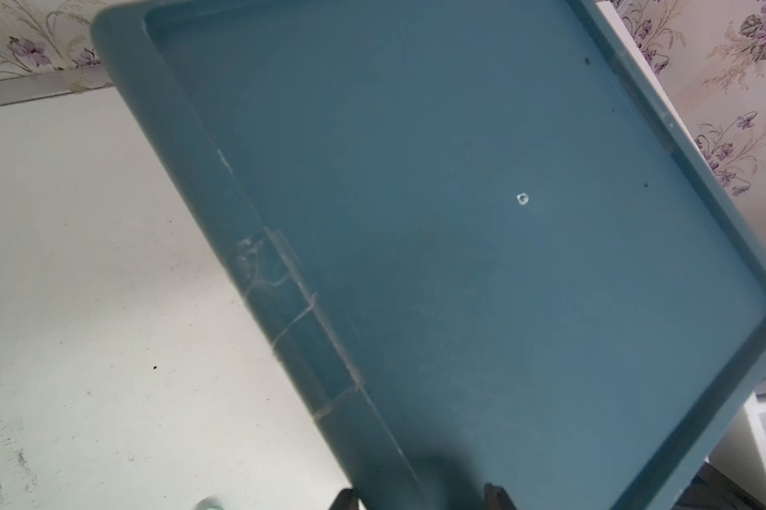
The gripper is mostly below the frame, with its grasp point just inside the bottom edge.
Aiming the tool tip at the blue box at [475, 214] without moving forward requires 17 mm to the right and 60 mm up.
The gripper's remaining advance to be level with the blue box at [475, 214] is 60 mm.
